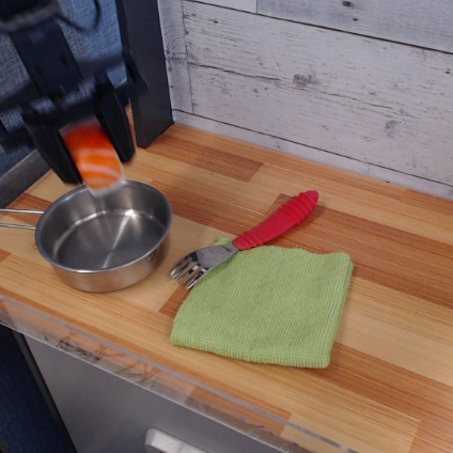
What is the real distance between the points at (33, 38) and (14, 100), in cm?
4.3
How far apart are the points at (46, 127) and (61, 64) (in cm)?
4.0
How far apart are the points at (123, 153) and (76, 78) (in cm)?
5.8
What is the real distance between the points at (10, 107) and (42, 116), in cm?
2.5
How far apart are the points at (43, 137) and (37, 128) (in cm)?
0.6
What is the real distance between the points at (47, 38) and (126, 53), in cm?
5.1
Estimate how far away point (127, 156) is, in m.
0.44
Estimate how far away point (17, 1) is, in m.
0.36
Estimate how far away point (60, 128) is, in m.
0.42
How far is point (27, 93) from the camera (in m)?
0.40
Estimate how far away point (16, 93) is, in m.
0.41
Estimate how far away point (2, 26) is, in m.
0.37
